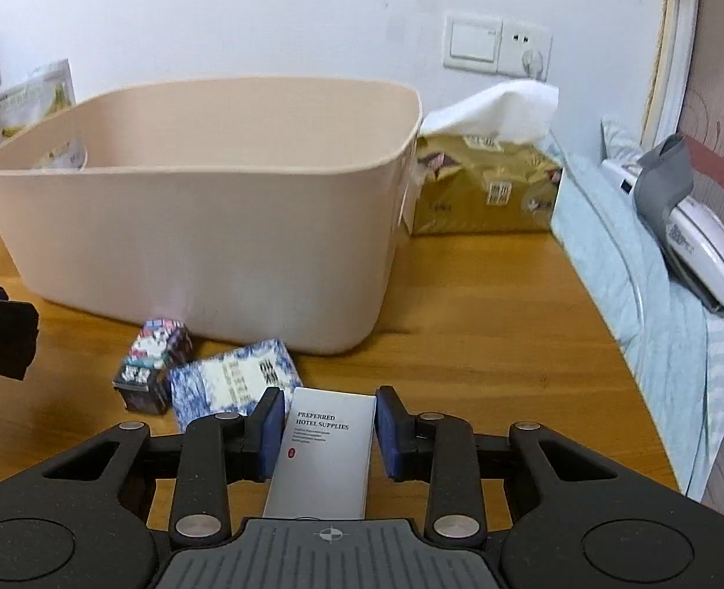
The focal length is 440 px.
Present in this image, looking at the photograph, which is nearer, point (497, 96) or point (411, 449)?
point (411, 449)

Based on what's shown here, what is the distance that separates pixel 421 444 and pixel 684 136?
77.4 centimetres

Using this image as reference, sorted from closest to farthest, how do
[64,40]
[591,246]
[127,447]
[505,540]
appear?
[505,540] → [127,447] → [591,246] → [64,40]

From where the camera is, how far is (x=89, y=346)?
0.245 m

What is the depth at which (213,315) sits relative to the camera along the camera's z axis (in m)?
0.229

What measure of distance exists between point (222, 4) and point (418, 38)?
29.6cm

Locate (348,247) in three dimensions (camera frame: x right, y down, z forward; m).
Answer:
(-0.006, -0.021, 0.194)

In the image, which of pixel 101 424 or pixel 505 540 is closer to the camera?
pixel 505 540

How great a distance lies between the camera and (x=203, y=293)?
0.218 m

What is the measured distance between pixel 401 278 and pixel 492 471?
230 millimetres

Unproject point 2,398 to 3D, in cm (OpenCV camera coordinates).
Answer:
(-22.8, 6.6, 20.3)

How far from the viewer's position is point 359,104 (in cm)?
32.8

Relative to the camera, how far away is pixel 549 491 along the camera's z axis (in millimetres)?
64

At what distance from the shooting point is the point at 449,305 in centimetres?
29.2

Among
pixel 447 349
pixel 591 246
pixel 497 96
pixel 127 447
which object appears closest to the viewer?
pixel 127 447

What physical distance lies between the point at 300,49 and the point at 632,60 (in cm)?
55.9

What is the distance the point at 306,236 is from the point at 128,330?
157 mm

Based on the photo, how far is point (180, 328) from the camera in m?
0.234

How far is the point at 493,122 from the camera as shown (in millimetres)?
347

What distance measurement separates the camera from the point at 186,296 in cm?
22.2

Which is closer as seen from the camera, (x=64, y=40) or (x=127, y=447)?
(x=127, y=447)

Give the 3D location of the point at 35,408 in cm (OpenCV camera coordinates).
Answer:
(-19.5, 6.9, 20.2)

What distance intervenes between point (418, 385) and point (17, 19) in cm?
84.6
